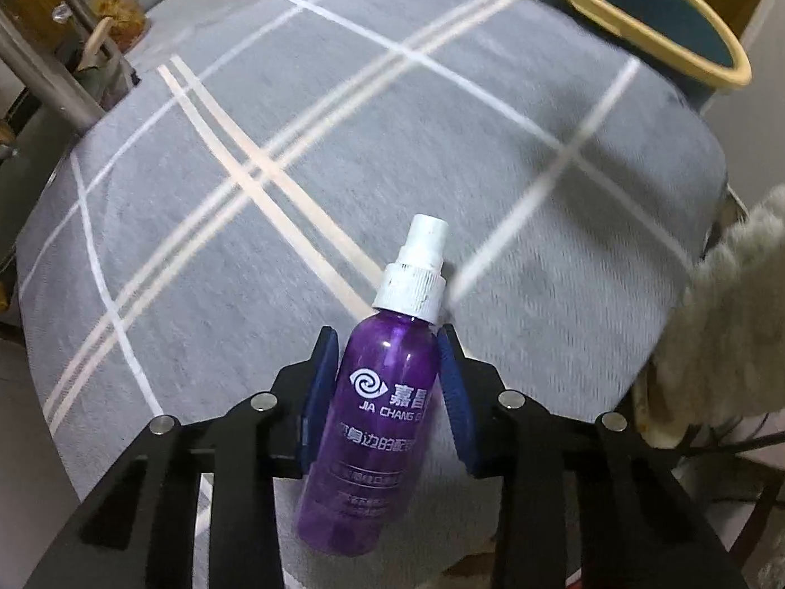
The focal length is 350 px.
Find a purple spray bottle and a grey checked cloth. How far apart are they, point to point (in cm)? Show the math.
Purple spray bottle: pixel (389, 362), depth ≈ 10.3 cm
Grey checked cloth: pixel (231, 215), depth ≈ 17.0 cm
Offset in the image plane ≈ 9.9 cm
Depth offset = 17.0 - 10.3 = 6.7 cm
Straight-line distance = √(offset in the image plane² + depth offset²) = √(9.9² + 6.7²) = 12.0 cm
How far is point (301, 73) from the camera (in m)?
0.20
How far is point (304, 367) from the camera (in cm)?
9.3
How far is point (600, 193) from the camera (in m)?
0.15
